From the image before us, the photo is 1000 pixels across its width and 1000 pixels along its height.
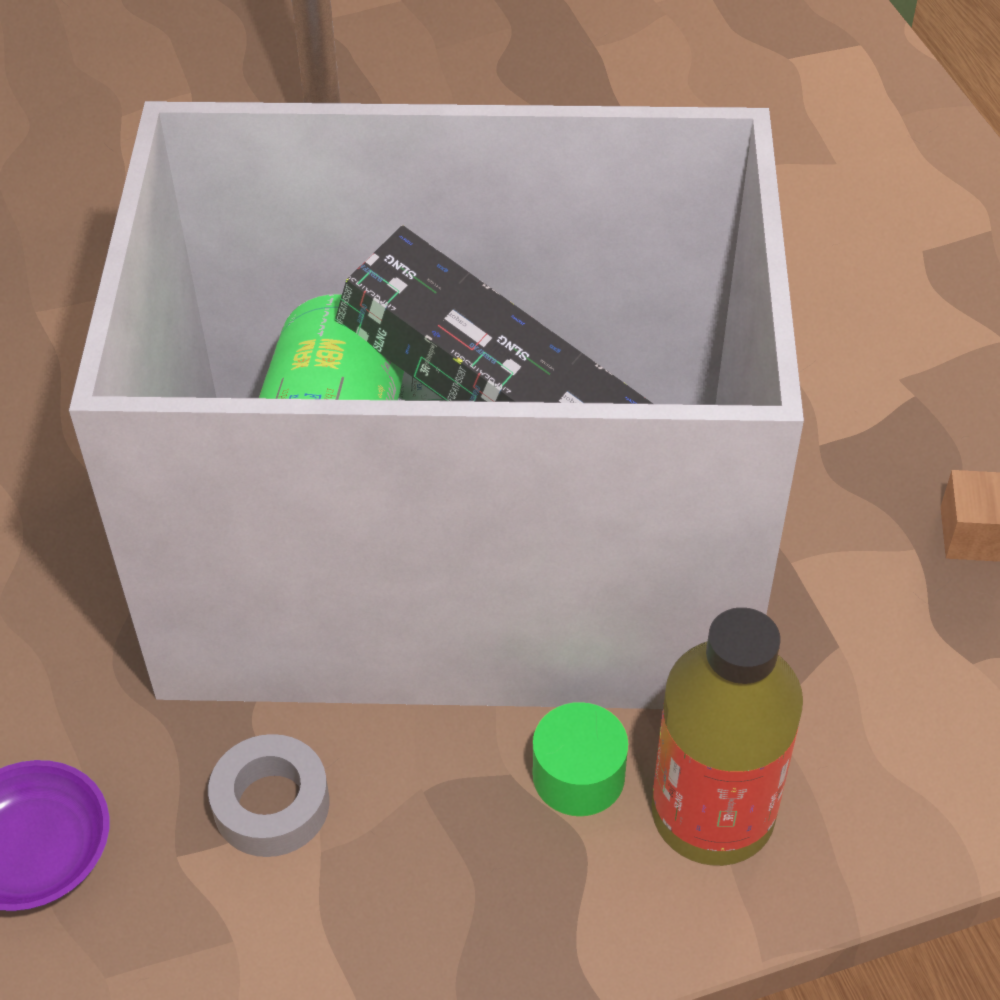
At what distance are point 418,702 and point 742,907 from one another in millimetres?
190

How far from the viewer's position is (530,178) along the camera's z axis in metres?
0.856

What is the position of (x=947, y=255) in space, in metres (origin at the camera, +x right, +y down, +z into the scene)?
(0.279, -0.153, 1.082)

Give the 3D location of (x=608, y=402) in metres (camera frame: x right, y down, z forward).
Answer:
(0.052, -0.046, 0.826)

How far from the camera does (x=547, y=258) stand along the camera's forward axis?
89.8 centimetres

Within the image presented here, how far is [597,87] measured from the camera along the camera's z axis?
119.0cm

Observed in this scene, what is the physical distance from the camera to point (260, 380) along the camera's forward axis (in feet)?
3.203

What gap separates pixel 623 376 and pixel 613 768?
245mm

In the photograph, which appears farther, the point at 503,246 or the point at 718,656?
the point at 503,246

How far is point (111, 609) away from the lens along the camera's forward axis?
917mm

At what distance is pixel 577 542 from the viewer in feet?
2.526

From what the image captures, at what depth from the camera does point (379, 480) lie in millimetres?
740

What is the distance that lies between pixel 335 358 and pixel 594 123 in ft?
0.549

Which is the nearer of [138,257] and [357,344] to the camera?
[138,257]

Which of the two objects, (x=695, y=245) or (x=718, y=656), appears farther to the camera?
(x=695, y=245)

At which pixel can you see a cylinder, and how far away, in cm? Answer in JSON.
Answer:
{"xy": [579, 759], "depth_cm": 82.2}

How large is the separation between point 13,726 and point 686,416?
1.282 ft

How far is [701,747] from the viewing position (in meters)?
0.745
